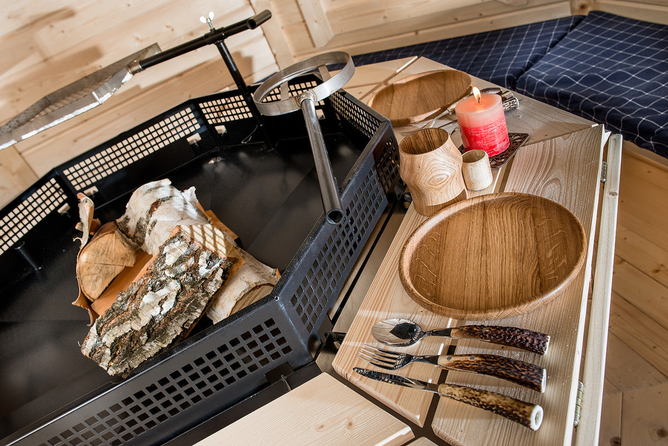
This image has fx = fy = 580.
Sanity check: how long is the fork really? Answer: 20.6 centimetres
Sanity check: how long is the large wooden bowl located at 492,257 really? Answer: 25.2 centimetres
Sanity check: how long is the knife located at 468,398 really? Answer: 20.4 centimetres
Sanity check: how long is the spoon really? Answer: 20.4 centimetres
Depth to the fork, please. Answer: 64.9 centimetres
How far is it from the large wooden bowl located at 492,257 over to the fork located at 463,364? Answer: 19.0 centimetres
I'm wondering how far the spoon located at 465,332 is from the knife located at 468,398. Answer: 8.0 centimetres
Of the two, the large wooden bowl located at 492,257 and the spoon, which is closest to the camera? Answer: The spoon
